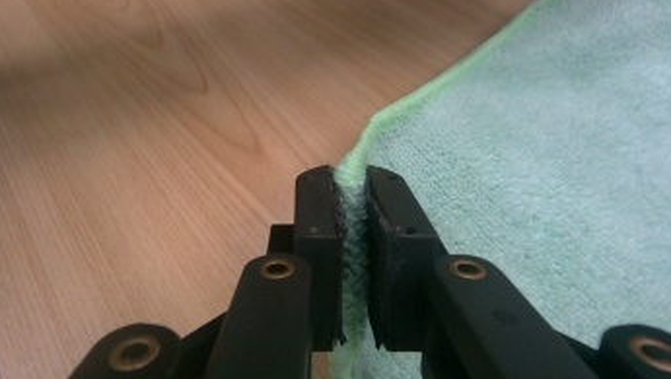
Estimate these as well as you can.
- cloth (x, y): (582, 129)
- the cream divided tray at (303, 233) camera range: not in this picture
